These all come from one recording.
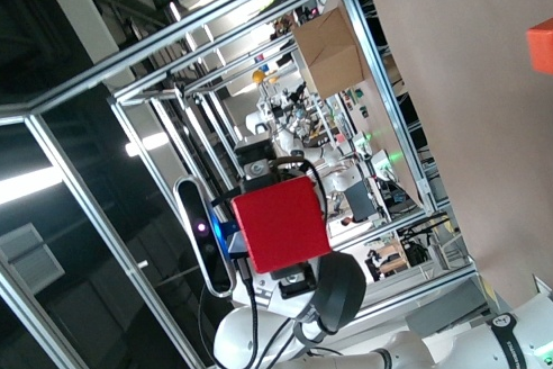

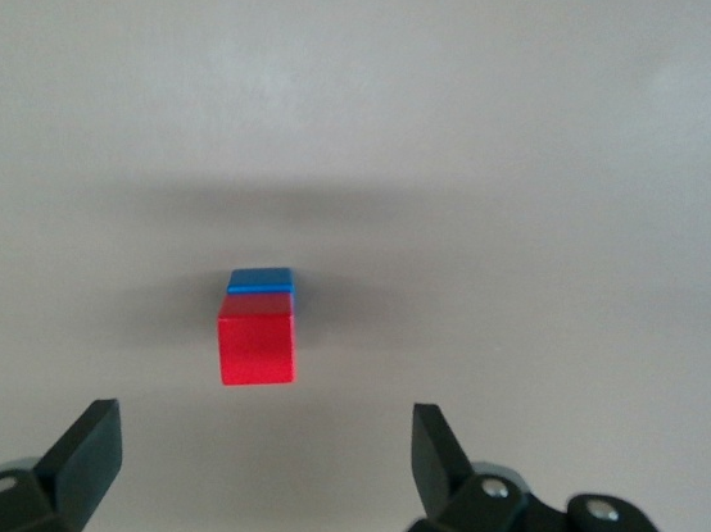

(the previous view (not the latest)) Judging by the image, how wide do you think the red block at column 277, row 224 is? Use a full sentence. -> The real width of the red block at column 277, row 224 is roughly 2.1 inches.
